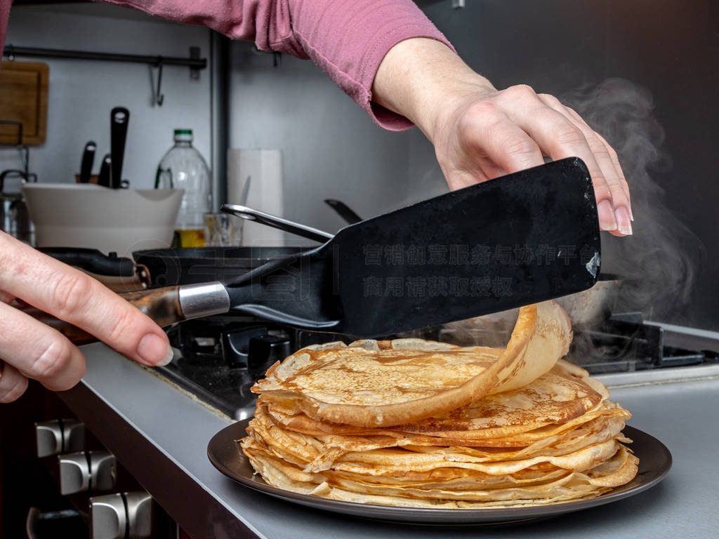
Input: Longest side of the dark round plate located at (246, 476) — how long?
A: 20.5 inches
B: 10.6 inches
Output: B
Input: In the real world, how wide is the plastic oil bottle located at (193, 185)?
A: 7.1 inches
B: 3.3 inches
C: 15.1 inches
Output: B
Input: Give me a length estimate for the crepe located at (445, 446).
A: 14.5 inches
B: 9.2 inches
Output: B
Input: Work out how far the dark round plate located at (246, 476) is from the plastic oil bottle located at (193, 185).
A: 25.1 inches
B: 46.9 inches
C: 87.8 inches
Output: B
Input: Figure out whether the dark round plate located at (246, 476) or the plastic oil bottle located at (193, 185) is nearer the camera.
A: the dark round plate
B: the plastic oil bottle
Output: A
